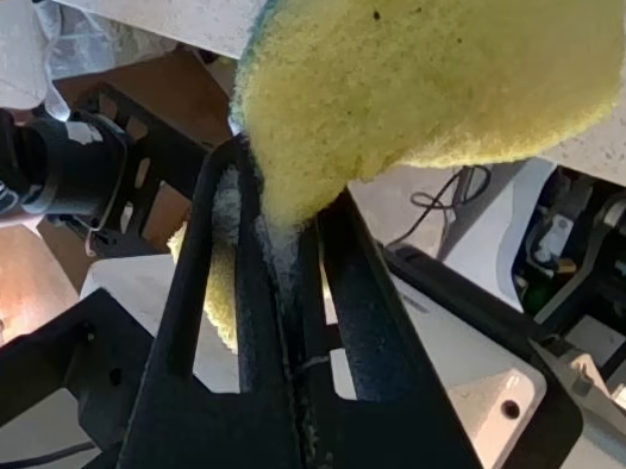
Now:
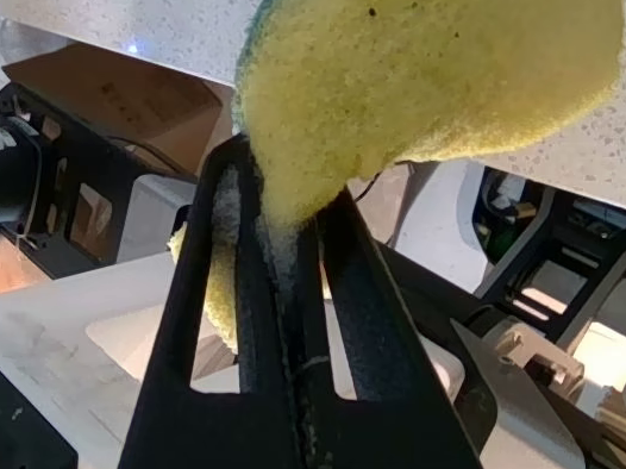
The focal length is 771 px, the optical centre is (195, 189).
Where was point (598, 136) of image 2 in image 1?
out of view
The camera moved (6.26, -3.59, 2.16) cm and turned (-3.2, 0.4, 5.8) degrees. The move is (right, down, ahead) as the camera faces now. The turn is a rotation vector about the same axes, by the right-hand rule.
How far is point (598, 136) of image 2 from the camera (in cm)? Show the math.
Same point in image 1: out of view, so can't triangulate
Depth by eye: about 31.2 cm
